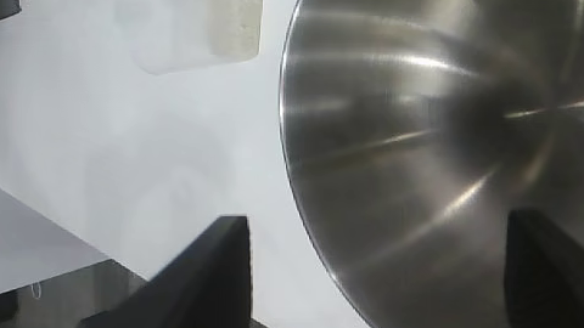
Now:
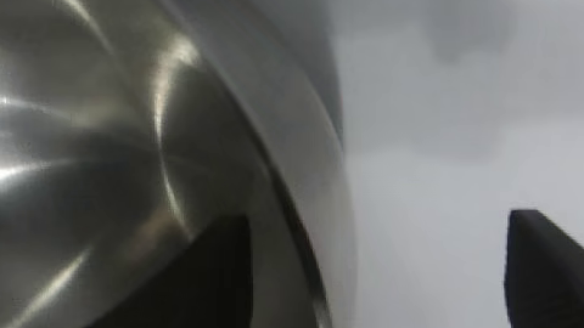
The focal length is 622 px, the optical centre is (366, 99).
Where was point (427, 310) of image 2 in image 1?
out of view
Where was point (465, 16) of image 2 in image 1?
out of view
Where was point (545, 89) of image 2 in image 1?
out of view
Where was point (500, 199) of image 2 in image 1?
out of view
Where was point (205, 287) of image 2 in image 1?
on the gripper
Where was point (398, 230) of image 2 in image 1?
out of view
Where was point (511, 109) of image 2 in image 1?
out of view
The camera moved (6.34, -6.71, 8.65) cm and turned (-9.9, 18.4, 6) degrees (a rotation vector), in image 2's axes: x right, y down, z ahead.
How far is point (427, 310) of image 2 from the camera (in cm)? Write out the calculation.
In image 1: out of view, so can't triangulate
Estimated depth ≈ 19.4 cm
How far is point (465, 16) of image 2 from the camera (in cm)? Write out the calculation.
In image 1: out of view, so can't triangulate
Estimated depth ≈ 17.4 cm
